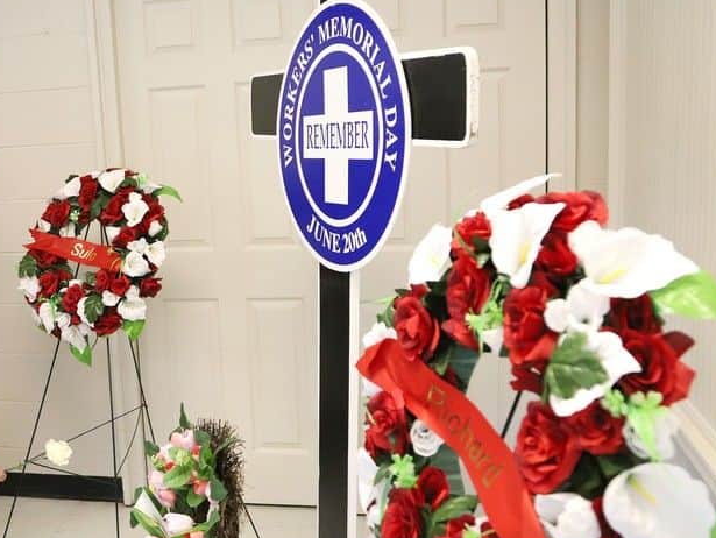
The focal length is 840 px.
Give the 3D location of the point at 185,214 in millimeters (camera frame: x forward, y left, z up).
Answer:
(3162, 655, 205)

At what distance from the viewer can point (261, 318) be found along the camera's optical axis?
3193 millimetres

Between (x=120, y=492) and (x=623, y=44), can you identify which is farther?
(x=120, y=492)

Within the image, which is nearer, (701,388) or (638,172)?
(701,388)

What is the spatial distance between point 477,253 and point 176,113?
224 centimetres

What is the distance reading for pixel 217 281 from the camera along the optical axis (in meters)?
3.19

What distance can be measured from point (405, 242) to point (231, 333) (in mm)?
756

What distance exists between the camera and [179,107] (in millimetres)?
3118

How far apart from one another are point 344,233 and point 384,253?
152 cm

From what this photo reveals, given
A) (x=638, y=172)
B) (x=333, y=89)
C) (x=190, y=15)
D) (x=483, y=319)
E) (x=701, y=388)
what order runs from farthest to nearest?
1. (x=190, y=15)
2. (x=638, y=172)
3. (x=701, y=388)
4. (x=333, y=89)
5. (x=483, y=319)

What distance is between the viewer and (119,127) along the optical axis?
3.12 meters

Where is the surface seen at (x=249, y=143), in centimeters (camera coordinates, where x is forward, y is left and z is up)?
(310, 40, 46)

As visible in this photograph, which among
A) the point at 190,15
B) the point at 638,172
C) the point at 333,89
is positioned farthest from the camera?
the point at 190,15

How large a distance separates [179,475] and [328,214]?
757 millimetres

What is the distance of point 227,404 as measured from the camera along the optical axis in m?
3.27

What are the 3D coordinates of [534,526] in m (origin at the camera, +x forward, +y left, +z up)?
(0.93, -0.19, -0.28)

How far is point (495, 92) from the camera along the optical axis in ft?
9.62

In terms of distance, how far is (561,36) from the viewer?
112 inches

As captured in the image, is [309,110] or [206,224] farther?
[206,224]

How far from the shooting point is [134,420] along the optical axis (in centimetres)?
329

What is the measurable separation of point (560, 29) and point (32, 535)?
2.61 metres

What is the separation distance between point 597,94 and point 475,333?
1.99 meters

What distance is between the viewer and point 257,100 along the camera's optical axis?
1838 mm
